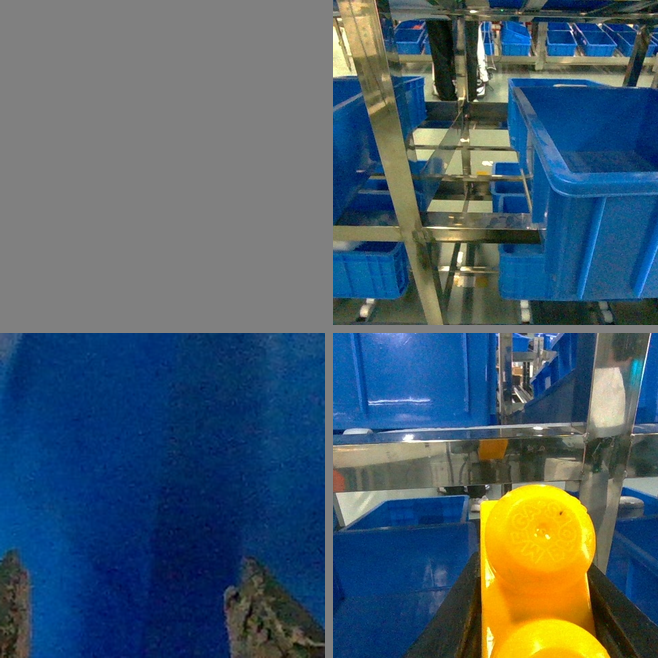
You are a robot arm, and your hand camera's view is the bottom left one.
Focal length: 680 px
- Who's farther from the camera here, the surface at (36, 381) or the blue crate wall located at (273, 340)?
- The blue crate wall located at (273, 340)
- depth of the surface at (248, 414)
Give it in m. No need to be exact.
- 0.49 metres
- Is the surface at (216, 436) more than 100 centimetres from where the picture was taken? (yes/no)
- No
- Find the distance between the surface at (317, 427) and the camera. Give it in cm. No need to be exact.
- 46 centimetres
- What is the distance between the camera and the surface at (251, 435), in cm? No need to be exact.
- 48 centimetres
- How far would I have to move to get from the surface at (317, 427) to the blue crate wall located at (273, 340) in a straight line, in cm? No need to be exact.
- 10 centimetres
